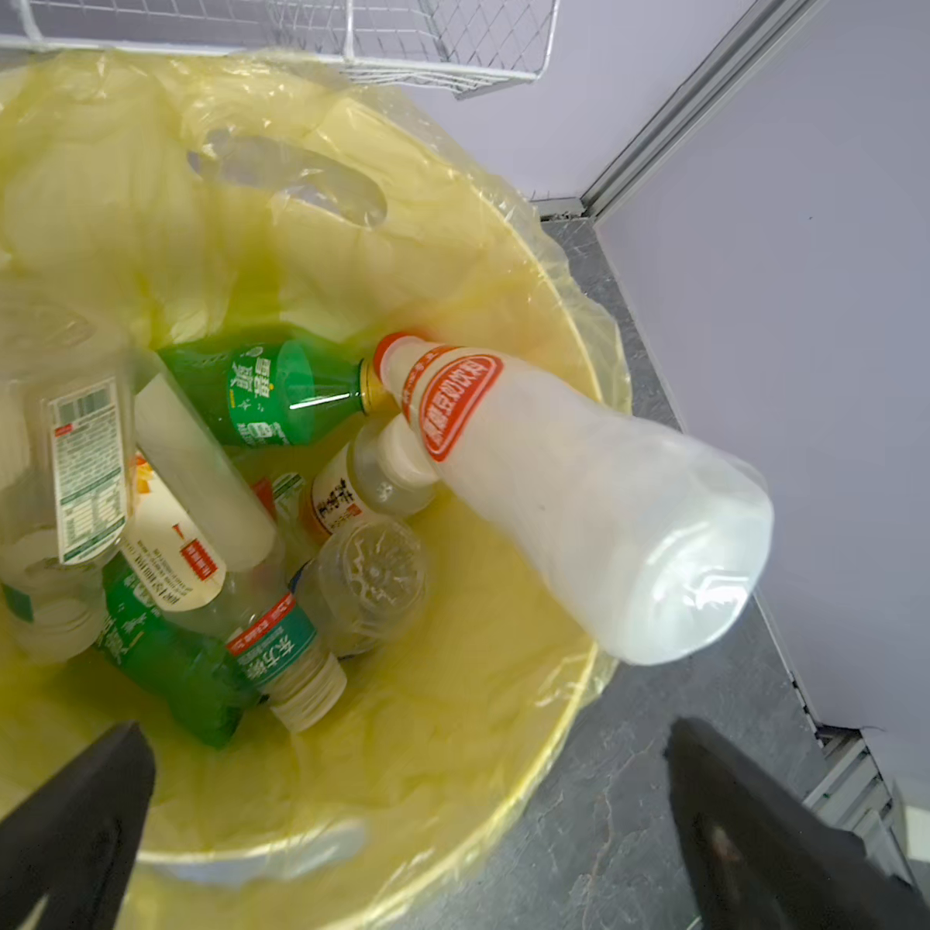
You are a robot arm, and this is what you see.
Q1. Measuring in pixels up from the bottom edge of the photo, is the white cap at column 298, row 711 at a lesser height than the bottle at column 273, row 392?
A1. Yes

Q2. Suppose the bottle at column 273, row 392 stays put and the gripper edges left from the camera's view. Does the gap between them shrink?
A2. Yes

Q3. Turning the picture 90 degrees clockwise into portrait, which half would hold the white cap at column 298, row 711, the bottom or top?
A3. Top

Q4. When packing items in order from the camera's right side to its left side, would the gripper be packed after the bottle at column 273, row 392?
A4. No

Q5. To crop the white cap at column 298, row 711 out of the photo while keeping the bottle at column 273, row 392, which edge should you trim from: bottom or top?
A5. Bottom

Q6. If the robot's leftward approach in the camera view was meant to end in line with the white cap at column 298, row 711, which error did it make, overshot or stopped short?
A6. Stopped short

